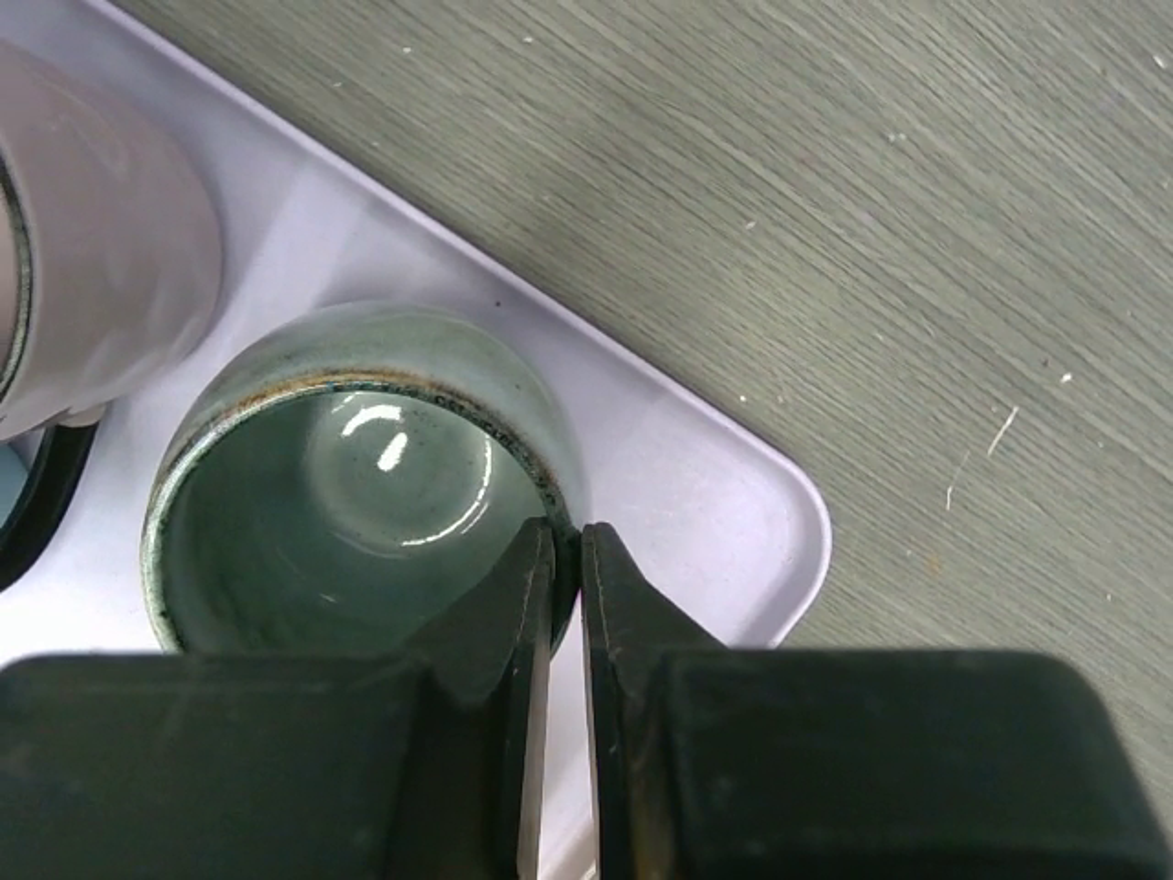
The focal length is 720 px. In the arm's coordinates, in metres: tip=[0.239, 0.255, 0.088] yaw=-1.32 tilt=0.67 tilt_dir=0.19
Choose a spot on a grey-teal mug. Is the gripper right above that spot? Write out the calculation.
Grey-teal mug: at (352, 475)
Spot straight below the gripper: (559, 456)
Offset right in the picture ≈ -0.056 m
Offset up in the picture ≈ 0.002 m
Picture right, in the arm's axes = (cos(yaw), sin(yaw)) = (cos(-1.32), sin(-1.32)) = (0.248, -0.969)
Picture up, in the arm's axes = (-sin(yaw), cos(yaw)) = (0.969, 0.248)
Move = offset right × picture right + offset up × picture up = -0.056 × (0.248, -0.969) + 0.002 × (0.969, 0.248) = (-0.012, 0.055) m
New position = tip + move = (0.239, 0.255) + (-0.012, 0.055) = (0.227, 0.310) m
Length of the move = √((-0.012)² + 0.055²) = 0.056 m
Lined up (within 0.02 m)? 0.056 ≥ 0.02, so no
